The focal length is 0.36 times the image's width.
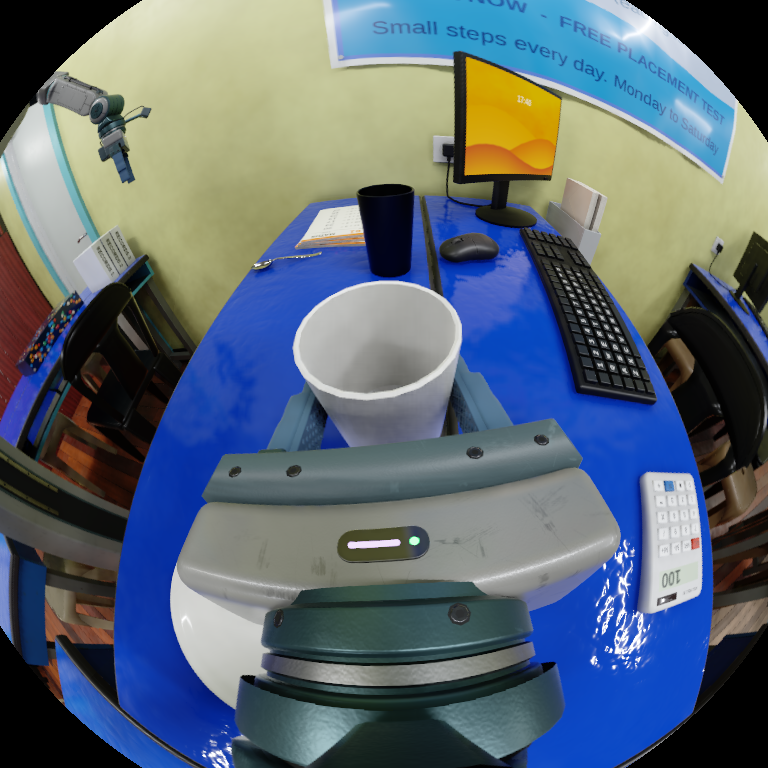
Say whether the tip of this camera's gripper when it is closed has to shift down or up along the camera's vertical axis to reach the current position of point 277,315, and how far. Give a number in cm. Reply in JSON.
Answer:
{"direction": "up", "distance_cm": 9.1}

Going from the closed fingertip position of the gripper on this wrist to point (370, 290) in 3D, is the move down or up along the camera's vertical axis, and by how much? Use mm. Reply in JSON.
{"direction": "up", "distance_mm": 42}

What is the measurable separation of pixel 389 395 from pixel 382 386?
4.14 inches

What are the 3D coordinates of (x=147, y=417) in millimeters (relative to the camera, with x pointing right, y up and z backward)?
(-1392, -197, -1178)

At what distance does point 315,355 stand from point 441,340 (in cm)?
6.3

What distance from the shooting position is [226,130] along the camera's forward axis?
0.47 meters

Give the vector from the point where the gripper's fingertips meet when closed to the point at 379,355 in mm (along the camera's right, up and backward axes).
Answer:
(-4, 12, -9)

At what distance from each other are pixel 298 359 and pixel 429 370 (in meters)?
0.09

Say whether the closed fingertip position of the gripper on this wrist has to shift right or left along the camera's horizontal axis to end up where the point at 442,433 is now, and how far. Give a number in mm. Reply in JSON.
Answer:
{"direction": "right", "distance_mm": 52}

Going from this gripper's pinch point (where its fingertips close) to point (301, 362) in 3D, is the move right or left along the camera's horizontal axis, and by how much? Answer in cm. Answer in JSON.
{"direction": "left", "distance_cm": 3.4}

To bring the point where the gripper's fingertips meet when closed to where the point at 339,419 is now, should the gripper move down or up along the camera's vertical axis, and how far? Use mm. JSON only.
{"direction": "down", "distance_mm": 21}

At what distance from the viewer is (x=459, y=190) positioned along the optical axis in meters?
0.66

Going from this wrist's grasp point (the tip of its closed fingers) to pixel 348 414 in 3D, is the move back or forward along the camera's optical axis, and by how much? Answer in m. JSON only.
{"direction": "back", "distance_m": 0.059}

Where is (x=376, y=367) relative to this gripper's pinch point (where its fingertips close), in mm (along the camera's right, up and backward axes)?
(-6, 5, -16)

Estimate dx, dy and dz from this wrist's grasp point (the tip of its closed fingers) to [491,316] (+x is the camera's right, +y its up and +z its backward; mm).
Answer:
(138, 81, -165)

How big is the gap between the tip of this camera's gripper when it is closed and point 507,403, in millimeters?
153

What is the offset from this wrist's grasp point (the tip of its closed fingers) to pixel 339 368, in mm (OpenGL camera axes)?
(-27, 3, 5)

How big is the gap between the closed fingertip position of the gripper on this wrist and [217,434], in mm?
209

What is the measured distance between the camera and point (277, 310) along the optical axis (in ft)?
1.20

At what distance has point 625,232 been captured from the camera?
611mm
